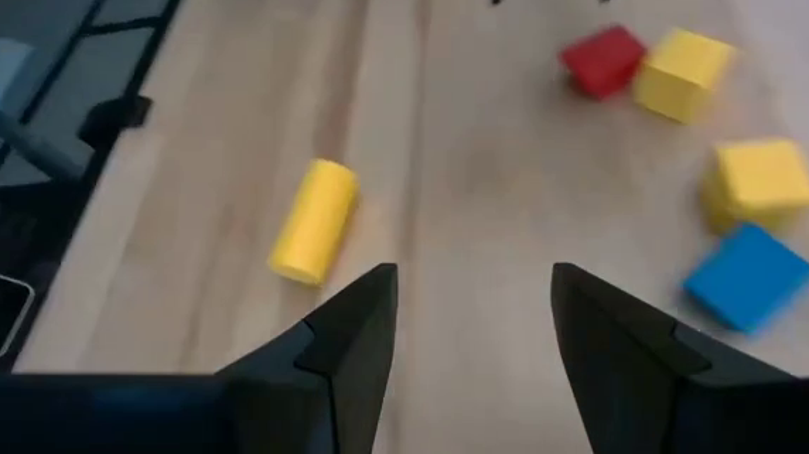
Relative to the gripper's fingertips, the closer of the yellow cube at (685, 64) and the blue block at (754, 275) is the blue block.
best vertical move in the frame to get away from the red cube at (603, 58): down
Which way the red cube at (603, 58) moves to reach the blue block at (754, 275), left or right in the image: right.
